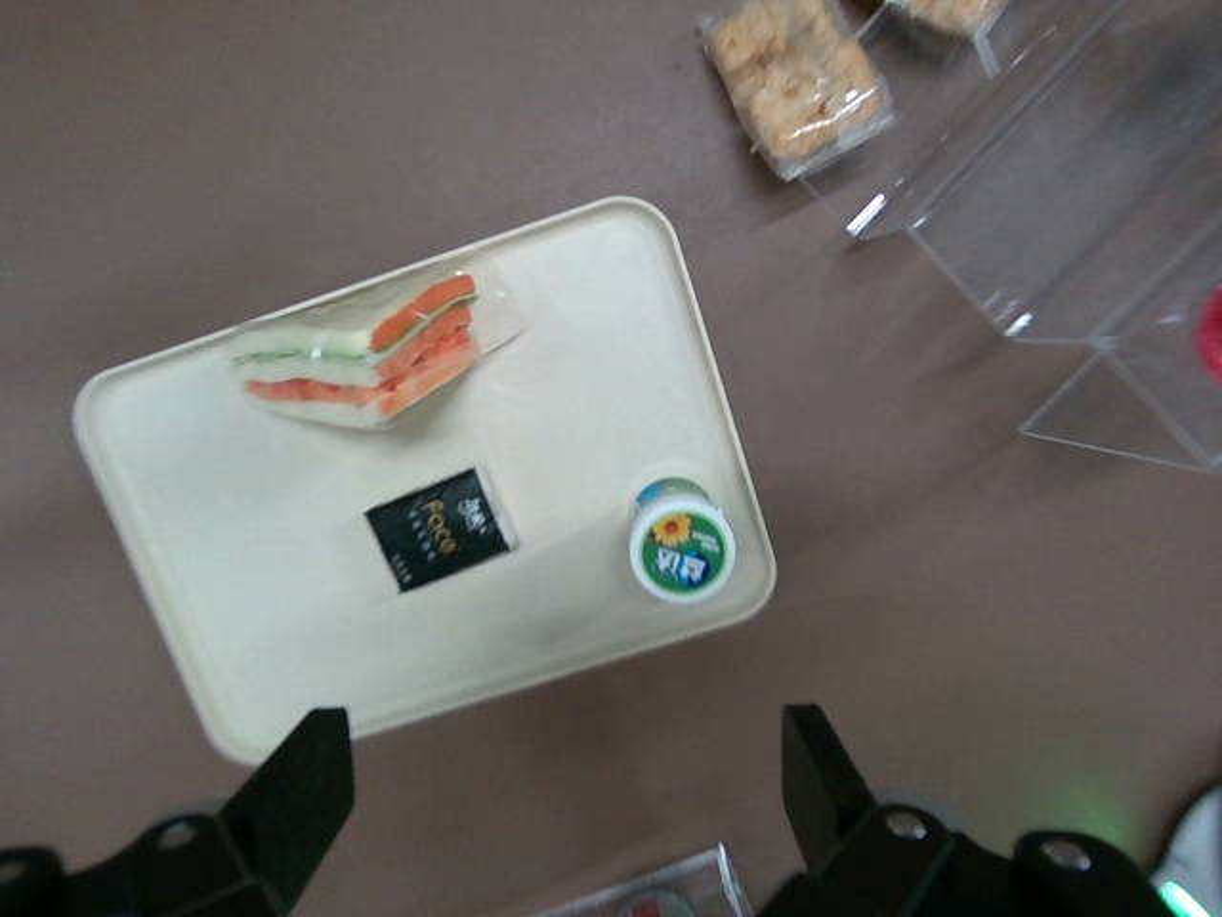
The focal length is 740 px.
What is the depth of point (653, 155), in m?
0.427
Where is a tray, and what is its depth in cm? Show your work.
Location: (235, 501)
Opposite edges: (144, 586), (722, 393)
Size in pixels = sqrt((722 - 144)**2 + (586 - 393)**2) = 609 px
Actual size ~ 38.5 cm
Distance from the camera = focal length * actual size / size in pixels = 740 * 38.5 / 609 = 46.8 cm
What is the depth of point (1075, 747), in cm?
47.8
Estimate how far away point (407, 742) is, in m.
0.481
